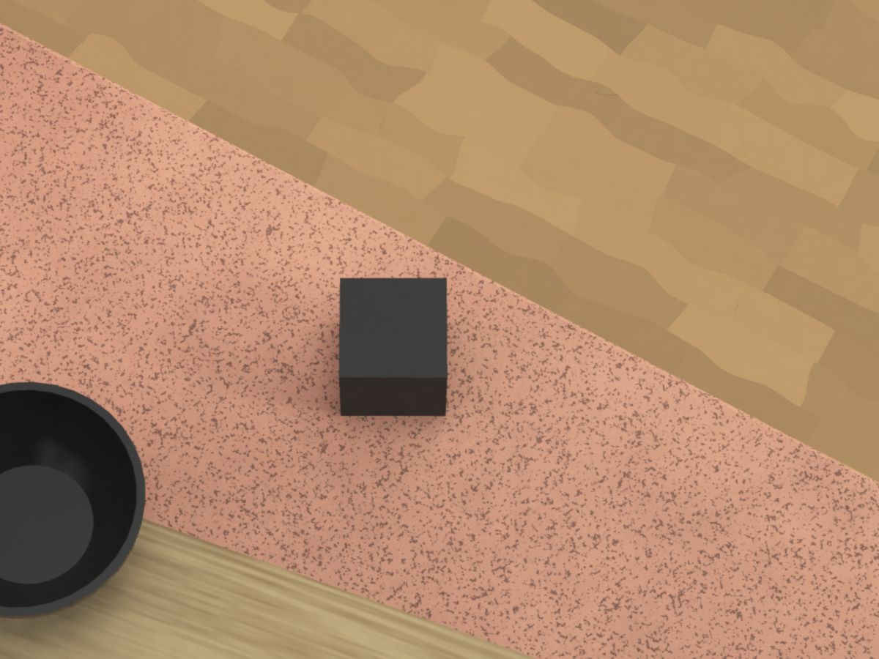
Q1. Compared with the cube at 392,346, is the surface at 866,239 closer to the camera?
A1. no

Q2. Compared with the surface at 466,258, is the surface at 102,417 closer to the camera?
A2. yes

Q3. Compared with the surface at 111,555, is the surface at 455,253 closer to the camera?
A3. no

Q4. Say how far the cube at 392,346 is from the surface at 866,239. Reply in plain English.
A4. The straight-line distance between the cube at 392,346 and the surface at 866,239 is 41.5 in.

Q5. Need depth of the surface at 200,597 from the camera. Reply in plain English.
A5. In this image, the depth of the surface at 200,597 is roughly 41.7 in.

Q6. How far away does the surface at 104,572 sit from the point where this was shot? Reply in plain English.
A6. The distance between the lens and the surface at 104,572 is 40.4 in.

